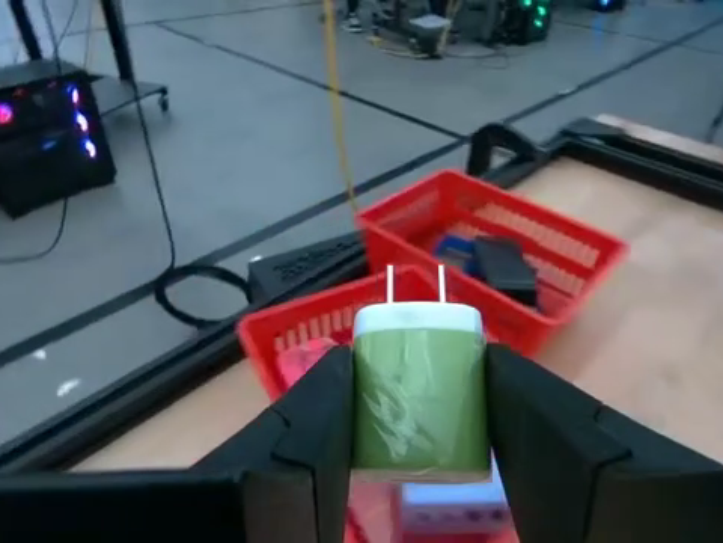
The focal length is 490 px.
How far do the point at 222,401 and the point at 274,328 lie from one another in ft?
0.20

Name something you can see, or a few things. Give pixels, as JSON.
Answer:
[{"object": "prongs", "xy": [390, 287]}]

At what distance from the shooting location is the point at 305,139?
8.498 ft

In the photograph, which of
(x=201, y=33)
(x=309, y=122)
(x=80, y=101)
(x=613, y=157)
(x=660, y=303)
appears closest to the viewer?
(x=660, y=303)

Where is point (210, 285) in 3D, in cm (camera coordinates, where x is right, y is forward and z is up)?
(-50.2, 162.7, -4.8)

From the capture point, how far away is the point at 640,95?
3136 mm

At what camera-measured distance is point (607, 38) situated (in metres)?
4.31

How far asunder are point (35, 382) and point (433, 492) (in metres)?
1.49

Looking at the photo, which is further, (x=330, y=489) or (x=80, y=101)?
(x=80, y=101)

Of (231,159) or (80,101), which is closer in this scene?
(80,101)

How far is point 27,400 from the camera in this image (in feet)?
4.22

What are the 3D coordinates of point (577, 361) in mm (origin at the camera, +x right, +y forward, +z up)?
(141, 314, -59)

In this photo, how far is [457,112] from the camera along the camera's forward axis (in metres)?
2.94

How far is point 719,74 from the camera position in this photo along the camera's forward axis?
11.594ft

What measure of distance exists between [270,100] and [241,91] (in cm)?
26.4

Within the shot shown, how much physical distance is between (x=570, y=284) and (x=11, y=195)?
7.480 ft

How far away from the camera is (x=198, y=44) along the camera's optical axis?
387.0 cm

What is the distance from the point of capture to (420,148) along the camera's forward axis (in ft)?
8.38
